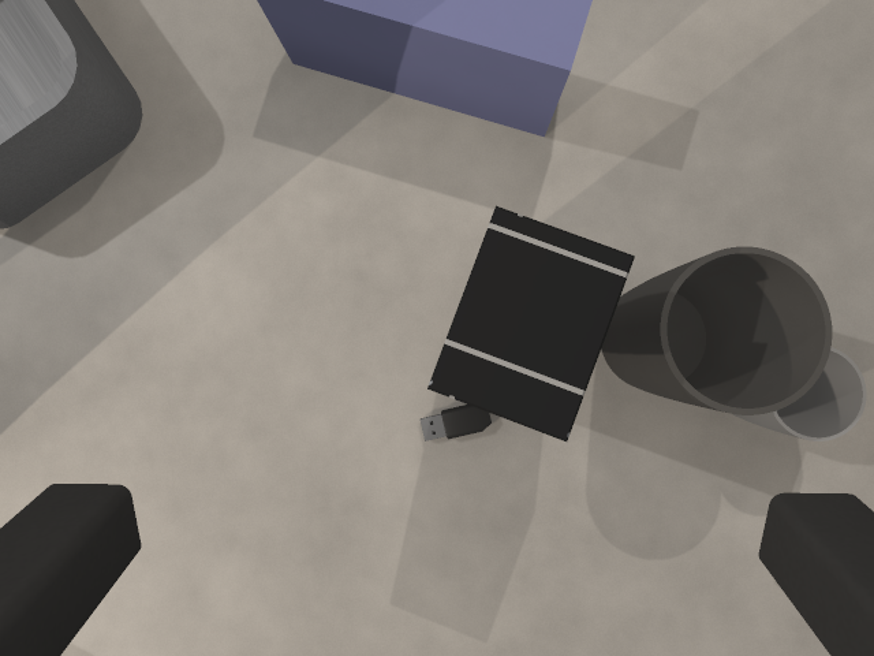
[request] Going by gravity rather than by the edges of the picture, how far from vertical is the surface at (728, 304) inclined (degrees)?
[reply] 2
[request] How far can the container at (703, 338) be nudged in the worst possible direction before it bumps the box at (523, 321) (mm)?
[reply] 24
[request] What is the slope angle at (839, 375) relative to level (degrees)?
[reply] 89
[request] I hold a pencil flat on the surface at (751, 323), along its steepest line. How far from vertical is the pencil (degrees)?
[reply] 1
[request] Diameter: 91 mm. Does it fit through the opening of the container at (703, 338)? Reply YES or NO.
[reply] NO.
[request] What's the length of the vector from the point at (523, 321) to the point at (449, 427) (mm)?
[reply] 140
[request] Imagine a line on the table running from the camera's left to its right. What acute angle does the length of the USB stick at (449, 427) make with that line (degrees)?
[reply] 13
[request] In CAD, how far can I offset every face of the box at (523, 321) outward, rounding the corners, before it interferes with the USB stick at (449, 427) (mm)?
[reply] 7
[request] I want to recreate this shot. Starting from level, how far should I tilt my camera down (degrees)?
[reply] 87
